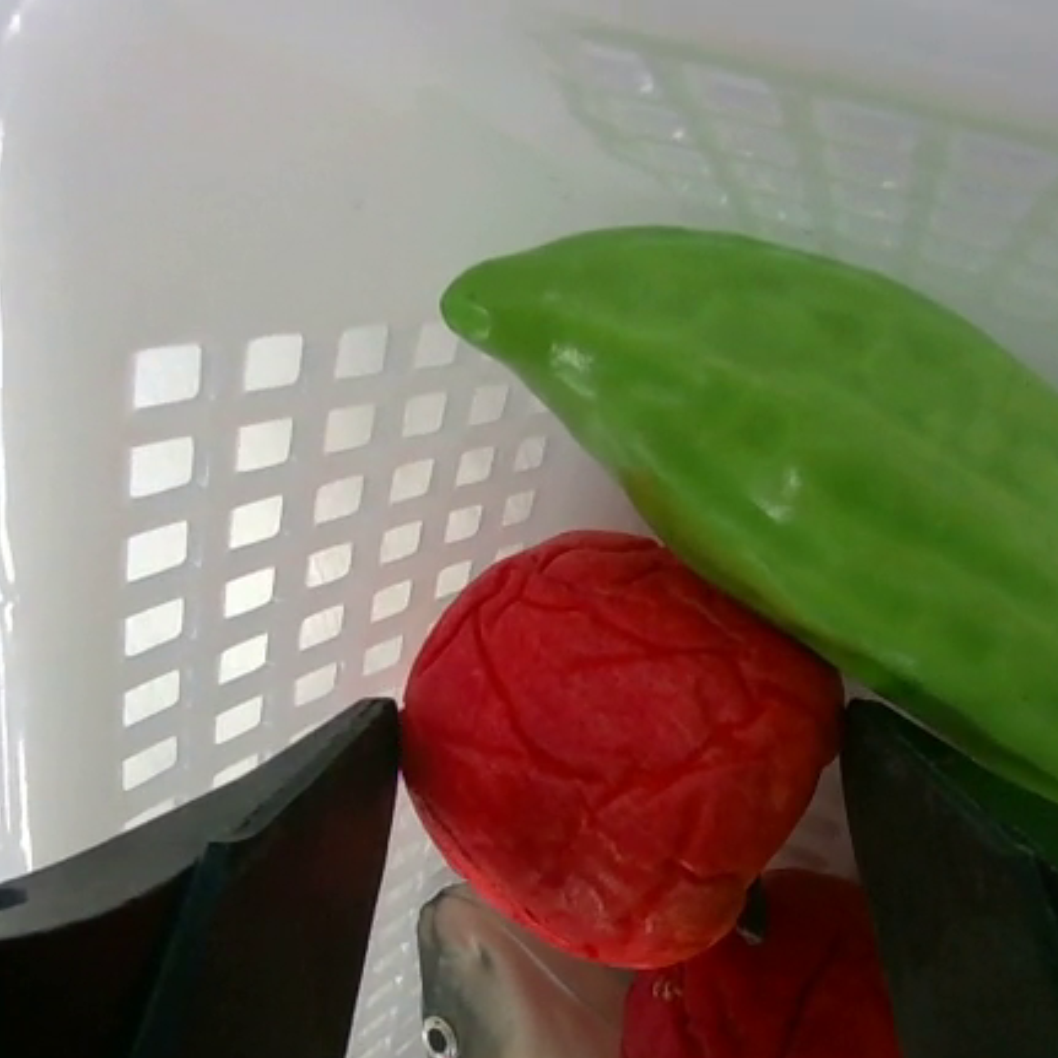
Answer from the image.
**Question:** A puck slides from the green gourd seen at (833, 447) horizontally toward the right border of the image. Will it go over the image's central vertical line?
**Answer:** no

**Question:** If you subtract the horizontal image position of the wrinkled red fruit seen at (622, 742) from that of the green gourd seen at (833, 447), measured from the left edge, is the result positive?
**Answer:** yes

